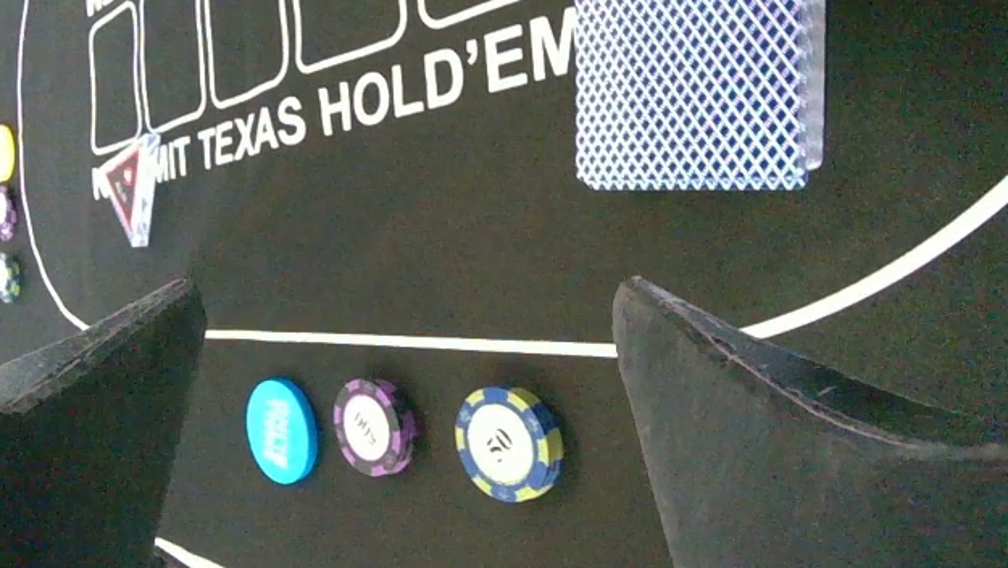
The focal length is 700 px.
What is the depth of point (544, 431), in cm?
23.3
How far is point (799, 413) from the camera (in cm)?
7.7
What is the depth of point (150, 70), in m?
0.44
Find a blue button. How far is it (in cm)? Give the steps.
Pixel: (281, 428)
Edge pixels: (282, 380), (282, 483)
Apparent size = 483 - 380 = 103 px
Real size ≈ 5.0 cm
Depth = focal length · real size / apparent size = 700 · 5.0 / 103 = 34.0 cm
